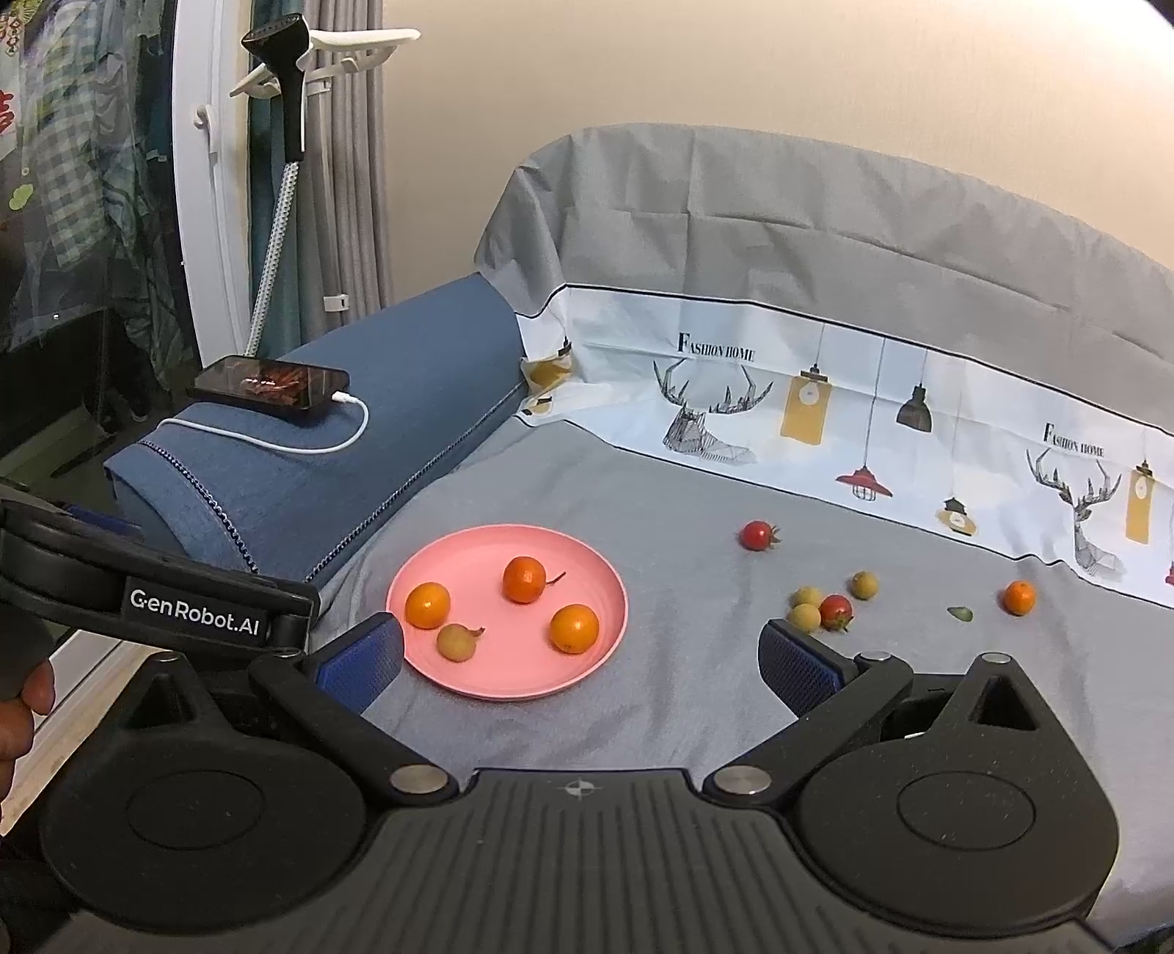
**Question:** Seen from the camera, does reaching the orange fruit at [572, 627] from its left put the hand between the cherry tomato at [756, 534] and the orange fruit at [572, 627]?
**Answer:** No

**Question:** If x increases rightward in the image, is the image x of the cherry tomato at [756, 534] minus the image x of the orange fruit at [572, 627] positive or negative?
**Answer:** Positive

